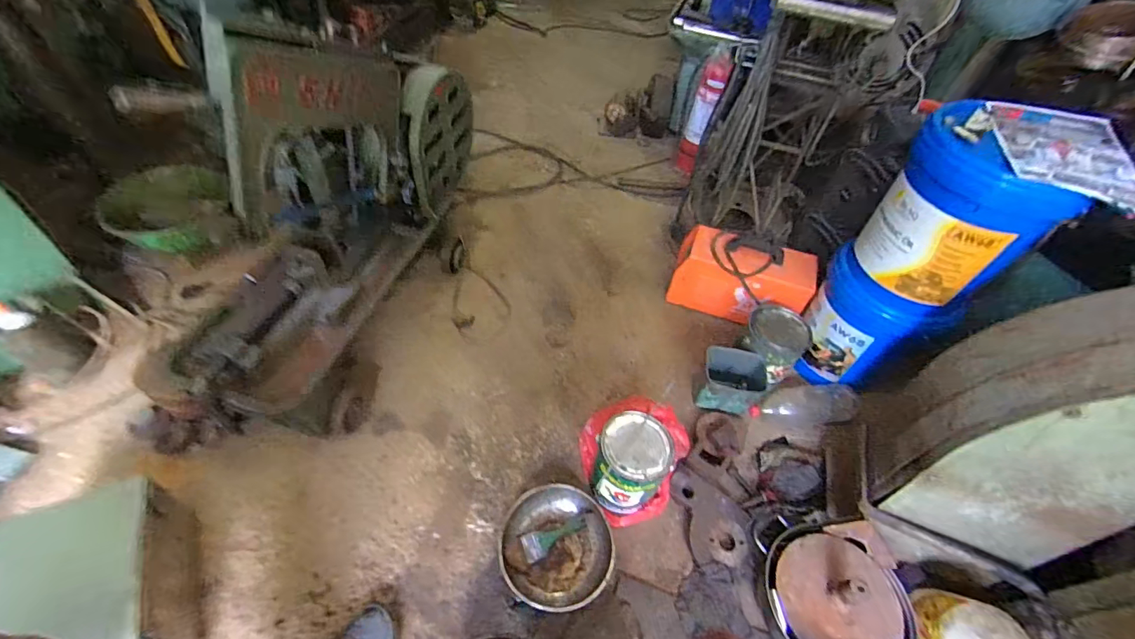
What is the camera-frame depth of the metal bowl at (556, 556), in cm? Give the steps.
Edges: (556, 483), (556, 613)
Physical span across the line of sight ≈ 28.8 cm
Span in the image = 613 − 483 = 130 px
Focal length ≈ 480 px
Depth = focal length × physical span ÷ span in the image = 480 × 28.8 ÷ 130 = 106.3 cm
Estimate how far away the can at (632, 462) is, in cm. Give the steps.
Edges: (632, 410), (632, 513)
Physical span across the line of sight ≈ 23.6 cm
Span in the image = 513 − 410 = 103 px
Depth = focal length × physical span ÷ span in the image = 480 × 23.6 ÷ 103 = 110.0 cm
